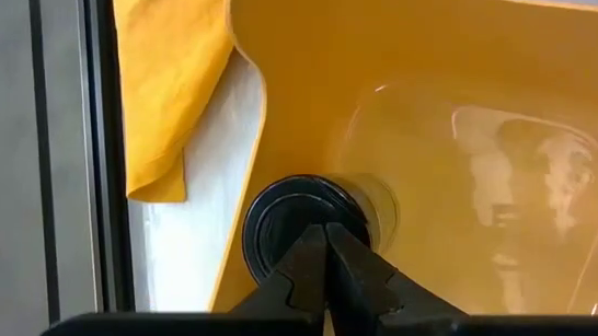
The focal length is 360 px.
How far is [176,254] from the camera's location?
25.1 cm

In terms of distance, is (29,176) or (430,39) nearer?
(430,39)

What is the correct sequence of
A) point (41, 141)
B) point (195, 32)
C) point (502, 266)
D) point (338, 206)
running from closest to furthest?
point (338, 206) → point (502, 266) → point (195, 32) → point (41, 141)

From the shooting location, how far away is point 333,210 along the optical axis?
4.21 inches

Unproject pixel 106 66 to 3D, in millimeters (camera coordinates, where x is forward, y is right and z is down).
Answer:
(264, -143, -76)

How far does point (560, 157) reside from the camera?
0.576 feet

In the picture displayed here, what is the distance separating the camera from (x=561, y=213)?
17.5 cm

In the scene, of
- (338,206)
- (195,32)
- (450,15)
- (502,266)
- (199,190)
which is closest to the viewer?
(338,206)

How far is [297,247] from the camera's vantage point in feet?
0.283

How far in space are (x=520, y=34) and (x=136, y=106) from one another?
214mm

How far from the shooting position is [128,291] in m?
0.264

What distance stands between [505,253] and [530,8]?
116 millimetres

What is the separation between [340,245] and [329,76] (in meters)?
0.109

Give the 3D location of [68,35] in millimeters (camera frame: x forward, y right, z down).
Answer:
(1395, -908, -521)

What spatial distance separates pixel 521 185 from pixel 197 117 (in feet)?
0.637

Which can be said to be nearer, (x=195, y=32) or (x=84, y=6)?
(x=195, y=32)

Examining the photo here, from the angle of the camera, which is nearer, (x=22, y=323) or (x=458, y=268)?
(x=458, y=268)

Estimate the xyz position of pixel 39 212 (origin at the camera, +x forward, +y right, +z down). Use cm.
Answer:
(144.4, -107.7, 18.7)

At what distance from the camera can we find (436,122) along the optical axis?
0.189m

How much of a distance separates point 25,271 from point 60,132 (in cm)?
63.0

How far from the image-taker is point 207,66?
0.724 ft

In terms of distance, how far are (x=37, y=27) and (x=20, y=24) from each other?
0.322 feet

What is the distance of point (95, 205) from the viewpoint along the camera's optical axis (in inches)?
10.30
